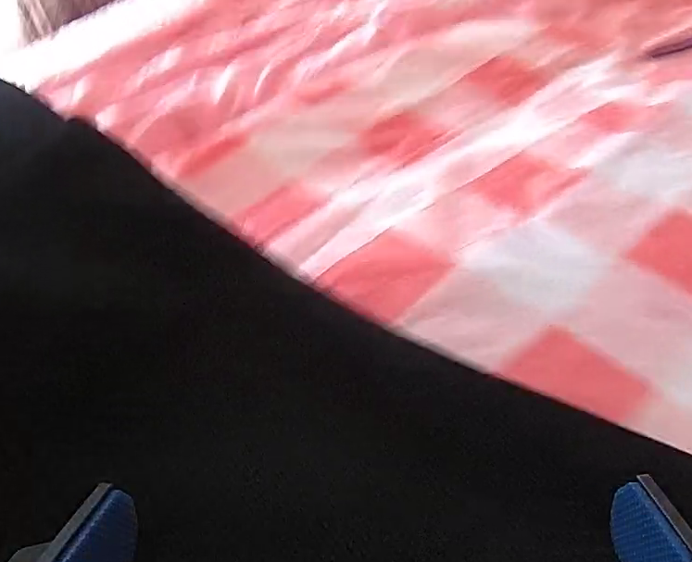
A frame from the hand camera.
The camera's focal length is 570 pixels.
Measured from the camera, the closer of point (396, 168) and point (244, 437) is point (244, 437).
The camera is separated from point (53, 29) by 330.9 cm.
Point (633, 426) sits 19.4 cm from the camera.
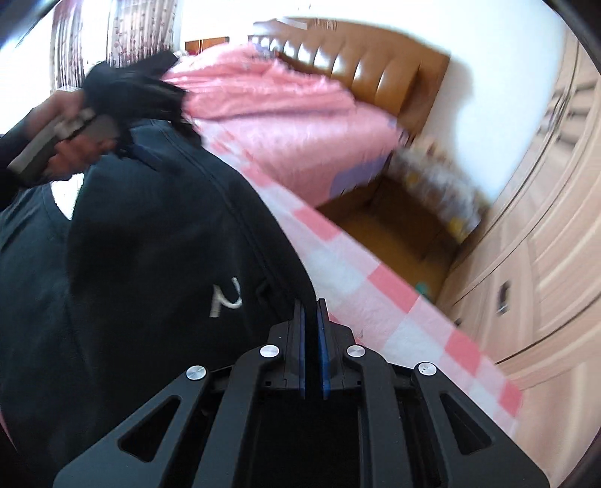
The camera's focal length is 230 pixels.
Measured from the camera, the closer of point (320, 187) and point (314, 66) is point (320, 187).
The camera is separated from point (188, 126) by 19.1 cm.
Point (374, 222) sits 132.3 cm from the camera.
